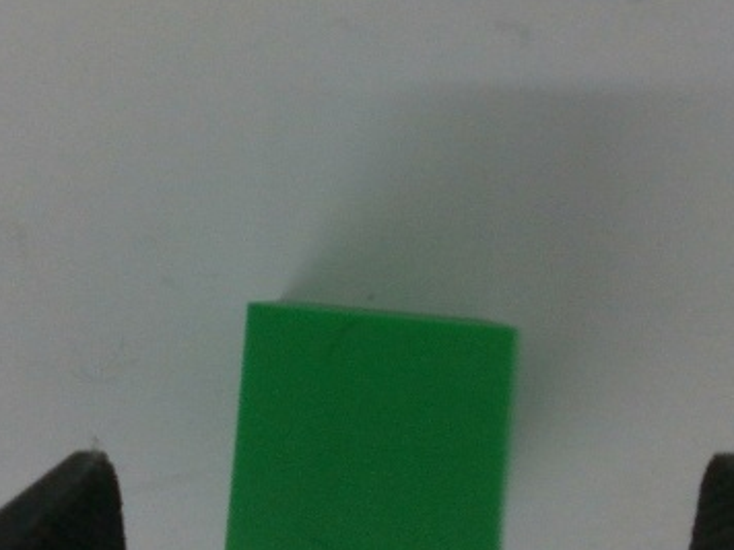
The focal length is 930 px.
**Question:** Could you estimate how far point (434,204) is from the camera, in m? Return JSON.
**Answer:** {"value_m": 0.214}

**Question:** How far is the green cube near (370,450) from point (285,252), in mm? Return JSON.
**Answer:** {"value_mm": 64}

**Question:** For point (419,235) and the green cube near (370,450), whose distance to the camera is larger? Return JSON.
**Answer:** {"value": "point (419,235)"}

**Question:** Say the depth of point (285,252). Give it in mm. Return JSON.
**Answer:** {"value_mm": 213}

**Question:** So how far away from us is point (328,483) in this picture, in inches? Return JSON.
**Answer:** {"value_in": 6.5}

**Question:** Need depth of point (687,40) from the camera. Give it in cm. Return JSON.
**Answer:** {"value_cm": 21.7}

